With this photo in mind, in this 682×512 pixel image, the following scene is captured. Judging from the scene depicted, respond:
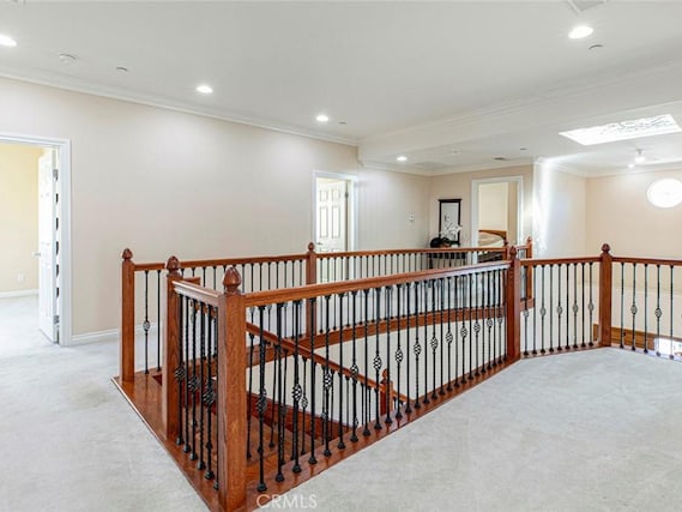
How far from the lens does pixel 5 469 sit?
6.85ft

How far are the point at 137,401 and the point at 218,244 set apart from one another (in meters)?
2.74

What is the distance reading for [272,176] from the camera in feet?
19.2

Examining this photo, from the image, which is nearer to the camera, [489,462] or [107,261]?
[489,462]

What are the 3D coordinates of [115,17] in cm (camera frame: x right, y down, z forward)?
(-166, -176, 301)

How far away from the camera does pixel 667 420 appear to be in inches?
102

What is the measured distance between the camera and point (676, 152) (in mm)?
6477

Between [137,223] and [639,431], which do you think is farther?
[137,223]

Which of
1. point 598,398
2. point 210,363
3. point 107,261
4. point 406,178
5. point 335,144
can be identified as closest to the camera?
point 210,363

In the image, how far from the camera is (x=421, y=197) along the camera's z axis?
27.6ft

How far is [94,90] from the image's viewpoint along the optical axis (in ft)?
14.2

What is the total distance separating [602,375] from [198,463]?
10.5ft

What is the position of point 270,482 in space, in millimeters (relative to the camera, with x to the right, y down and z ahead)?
(-342, 1097, 1968)

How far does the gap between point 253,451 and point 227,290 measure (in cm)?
141

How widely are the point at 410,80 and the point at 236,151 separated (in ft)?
8.21

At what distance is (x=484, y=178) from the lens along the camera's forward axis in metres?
7.71

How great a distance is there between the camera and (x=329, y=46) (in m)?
3.43

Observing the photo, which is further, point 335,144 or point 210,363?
point 335,144

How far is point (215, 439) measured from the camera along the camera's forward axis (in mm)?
2452

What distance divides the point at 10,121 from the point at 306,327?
363 cm

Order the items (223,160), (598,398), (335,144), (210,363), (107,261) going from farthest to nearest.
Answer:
(335,144) → (223,160) → (107,261) → (598,398) → (210,363)

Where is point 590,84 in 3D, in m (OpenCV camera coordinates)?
(2.59, -1.78, 4.17)

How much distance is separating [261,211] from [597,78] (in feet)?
13.9
